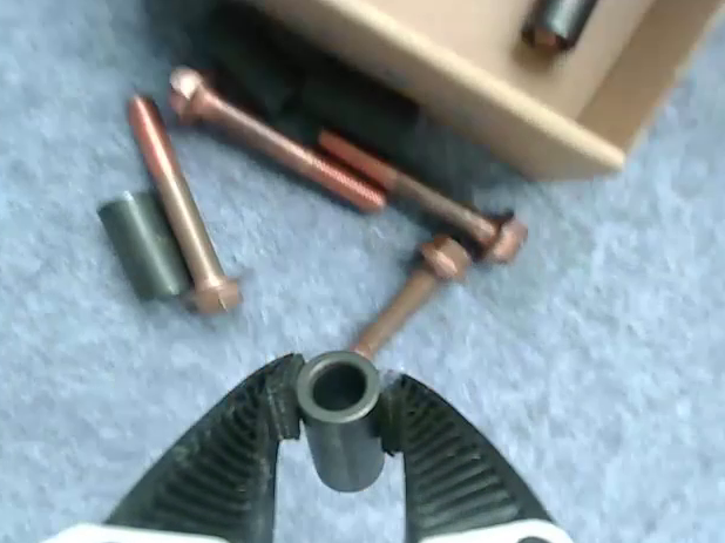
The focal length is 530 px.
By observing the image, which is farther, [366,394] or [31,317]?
[31,317]

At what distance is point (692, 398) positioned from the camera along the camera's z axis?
0.186 m

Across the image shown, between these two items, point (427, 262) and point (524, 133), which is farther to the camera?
point (427, 262)

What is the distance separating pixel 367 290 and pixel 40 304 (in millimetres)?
108

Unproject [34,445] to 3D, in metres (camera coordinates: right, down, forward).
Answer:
(-0.112, 0.059, 0.183)

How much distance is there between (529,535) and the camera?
0.073m

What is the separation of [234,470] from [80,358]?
0.116 metres

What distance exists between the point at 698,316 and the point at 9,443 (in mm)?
241

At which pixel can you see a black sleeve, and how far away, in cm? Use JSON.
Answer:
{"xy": [338, 432], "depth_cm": 11.0}

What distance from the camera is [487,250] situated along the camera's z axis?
0.541ft

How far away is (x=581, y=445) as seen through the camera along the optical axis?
18.7 centimetres

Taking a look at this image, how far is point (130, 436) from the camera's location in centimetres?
18.3

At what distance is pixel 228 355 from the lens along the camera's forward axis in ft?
0.592

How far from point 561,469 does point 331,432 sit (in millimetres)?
117

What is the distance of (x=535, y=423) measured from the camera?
18.5 centimetres

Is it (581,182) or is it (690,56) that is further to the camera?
(581,182)

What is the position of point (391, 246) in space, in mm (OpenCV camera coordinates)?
(10, -8, 177)

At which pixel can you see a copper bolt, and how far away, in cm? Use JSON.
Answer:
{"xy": [400, 301], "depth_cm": 17.0}

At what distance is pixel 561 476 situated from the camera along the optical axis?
0.189m
